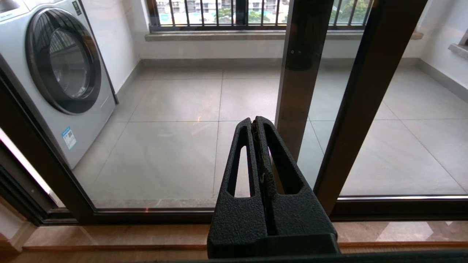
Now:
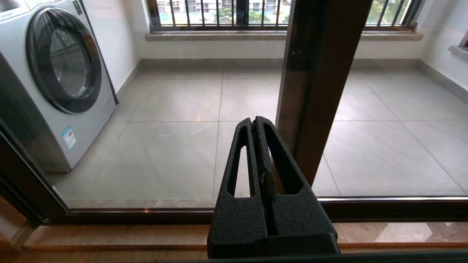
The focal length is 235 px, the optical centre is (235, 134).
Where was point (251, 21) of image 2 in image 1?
[250, 21]
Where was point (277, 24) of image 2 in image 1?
[276, 23]
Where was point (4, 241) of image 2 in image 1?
[5, 242]
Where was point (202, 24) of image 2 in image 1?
[202, 24]
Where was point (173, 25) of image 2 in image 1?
[173, 25]
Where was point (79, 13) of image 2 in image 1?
[79, 13]
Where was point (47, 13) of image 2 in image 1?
[47, 13]
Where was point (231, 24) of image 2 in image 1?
[231, 24]
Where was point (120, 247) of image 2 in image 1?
[121, 247]
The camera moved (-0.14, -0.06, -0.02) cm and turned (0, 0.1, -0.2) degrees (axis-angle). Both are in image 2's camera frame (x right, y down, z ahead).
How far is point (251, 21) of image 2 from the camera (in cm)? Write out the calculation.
Match in image 1: (250, 21)
Lens distortion: small
With the camera's turn undone = (250, 21) rotated by (0, -0.1, 0.2) degrees = (250, 21)
Disparity in x = 250 - 251 = -1 px, too small to triangulate
Estimated depth ~ 177.1 cm
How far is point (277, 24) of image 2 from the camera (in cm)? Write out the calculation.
Match in image 1: (276, 23)
Lens distortion: small
With the camera's turn undone = (276, 23) rotated by (0, -0.1, 0.2) degrees = (276, 23)
Disparity in x = 276 - 277 = -1 px, too small to triangulate
Estimated depth ~ 177.8 cm
